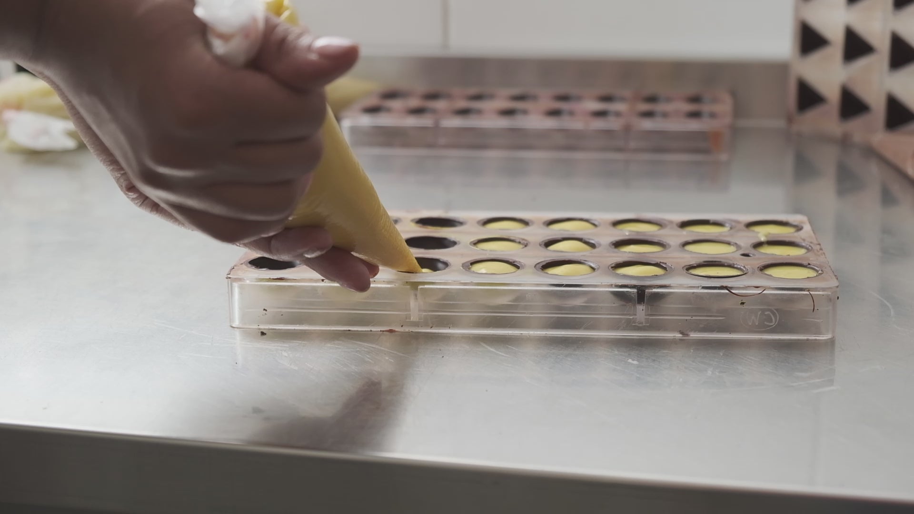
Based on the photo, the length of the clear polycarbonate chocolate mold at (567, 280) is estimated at 10.7 inches.
